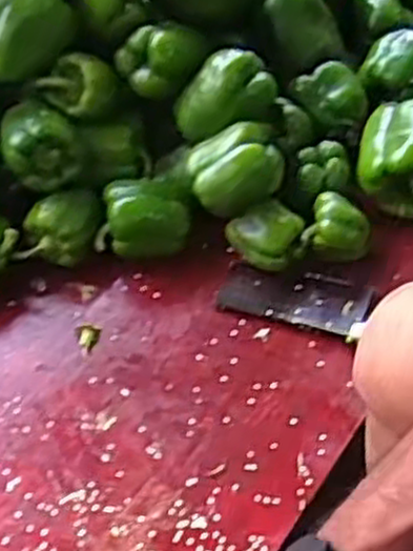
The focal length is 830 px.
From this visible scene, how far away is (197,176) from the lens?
0.737 metres

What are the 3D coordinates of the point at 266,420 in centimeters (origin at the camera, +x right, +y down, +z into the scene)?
(4.9, 11.8, 67.0)

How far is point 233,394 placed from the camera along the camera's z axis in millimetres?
690

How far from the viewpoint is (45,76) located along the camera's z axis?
0.776 meters

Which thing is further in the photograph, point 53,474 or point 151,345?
point 151,345

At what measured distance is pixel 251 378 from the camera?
69.9 cm

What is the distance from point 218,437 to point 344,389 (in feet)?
0.375

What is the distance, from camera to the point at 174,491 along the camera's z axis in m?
0.629

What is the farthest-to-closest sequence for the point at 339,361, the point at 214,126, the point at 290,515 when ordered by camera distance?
the point at 214,126 > the point at 339,361 > the point at 290,515

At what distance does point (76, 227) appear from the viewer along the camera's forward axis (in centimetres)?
73.6

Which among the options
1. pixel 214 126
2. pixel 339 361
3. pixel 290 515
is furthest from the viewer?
pixel 214 126

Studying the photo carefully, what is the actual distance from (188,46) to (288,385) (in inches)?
12.66

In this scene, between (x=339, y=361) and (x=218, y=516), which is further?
(x=339, y=361)

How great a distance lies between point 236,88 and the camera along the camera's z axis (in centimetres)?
78.0

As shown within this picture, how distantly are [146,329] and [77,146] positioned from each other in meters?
0.175

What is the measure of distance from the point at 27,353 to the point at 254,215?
0.760 feet

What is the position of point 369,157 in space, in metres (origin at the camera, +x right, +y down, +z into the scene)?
(0.153, -0.110, 0.790)

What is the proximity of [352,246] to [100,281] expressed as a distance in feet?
0.766

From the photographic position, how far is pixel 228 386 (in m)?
0.694

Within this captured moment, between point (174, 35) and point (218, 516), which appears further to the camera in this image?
point (174, 35)

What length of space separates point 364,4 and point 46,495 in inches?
26.19

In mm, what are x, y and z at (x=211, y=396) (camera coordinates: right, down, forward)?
(4, 102, 688)

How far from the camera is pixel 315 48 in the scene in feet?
2.892
